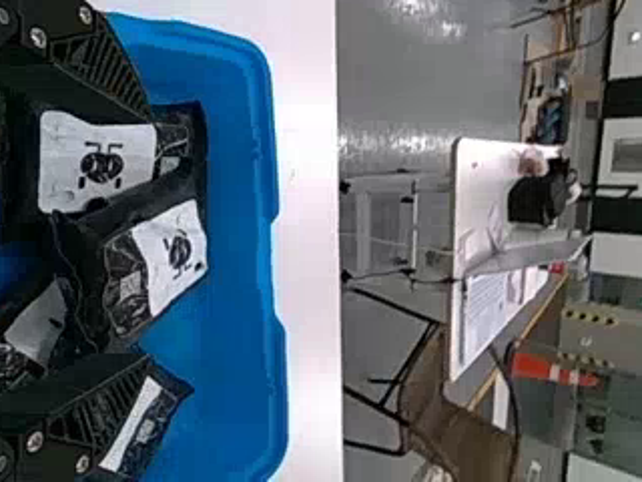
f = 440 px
Quick one: depth of the surface at (179, 268) (mm)? Just the number.
268
Quick one: depth of the surface at (319, 189) (mm)? Just the number.
487
Quick one: depth of the surface at (412, 143) (mm)? Just the number.
2451
Quick one: depth of the surface at (209, 338) (mm)? Just the number.
356
